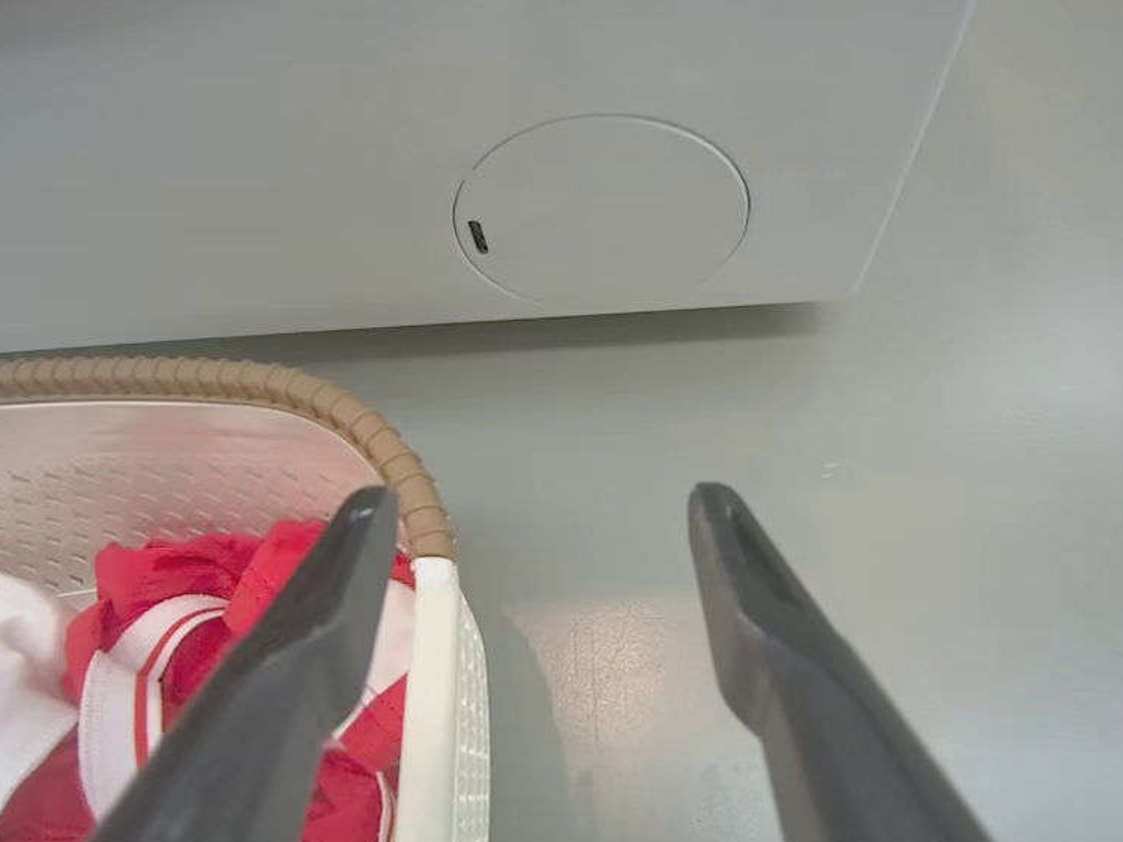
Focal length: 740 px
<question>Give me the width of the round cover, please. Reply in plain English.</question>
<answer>Probably around 10.8 cm.</answer>
